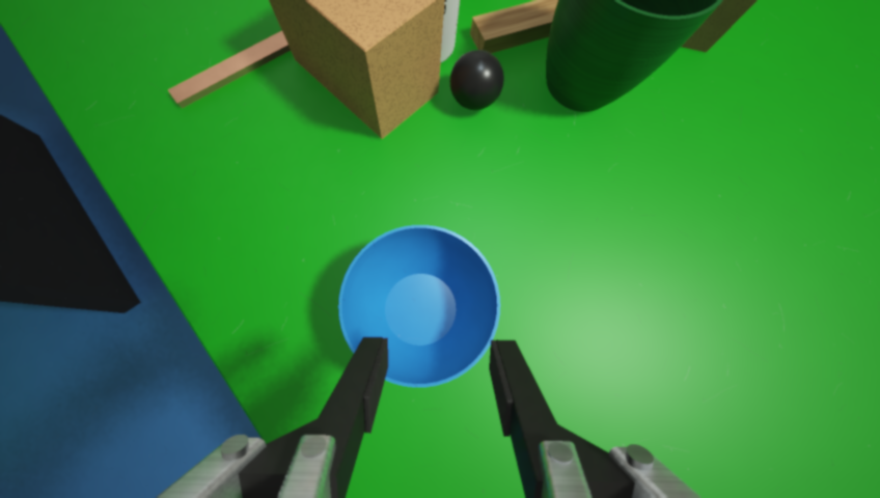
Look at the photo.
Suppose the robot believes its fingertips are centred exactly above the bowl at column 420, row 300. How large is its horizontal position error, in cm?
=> 2.7
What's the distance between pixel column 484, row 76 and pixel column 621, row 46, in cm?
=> 8.8
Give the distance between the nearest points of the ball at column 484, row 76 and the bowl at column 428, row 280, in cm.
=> 11.6
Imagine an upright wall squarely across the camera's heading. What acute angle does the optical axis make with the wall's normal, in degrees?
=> 74
